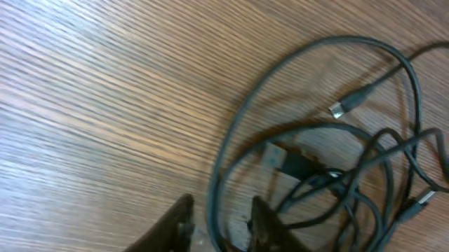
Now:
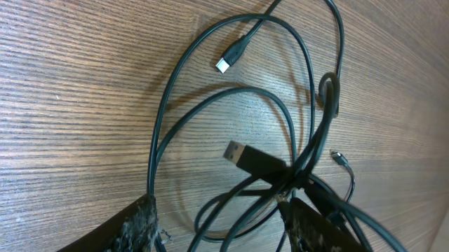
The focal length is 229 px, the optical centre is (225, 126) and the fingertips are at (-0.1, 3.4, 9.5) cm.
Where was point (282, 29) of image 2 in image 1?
[408, 85]
